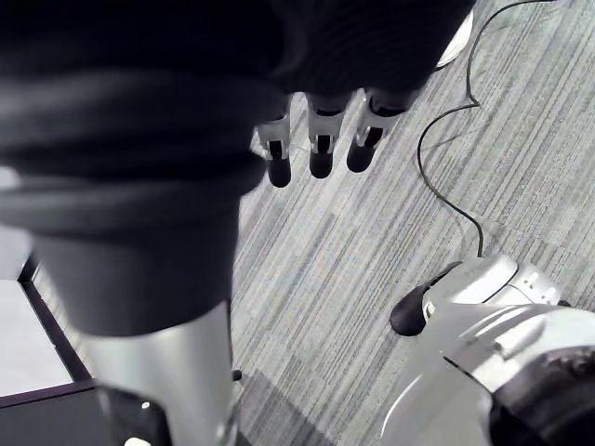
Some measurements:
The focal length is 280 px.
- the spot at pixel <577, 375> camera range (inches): 4.7
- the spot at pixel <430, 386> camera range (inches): 6.8
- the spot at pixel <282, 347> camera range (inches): 28.5
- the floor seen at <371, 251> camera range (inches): 26.2
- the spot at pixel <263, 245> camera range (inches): 32.0
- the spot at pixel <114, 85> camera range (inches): 1.6
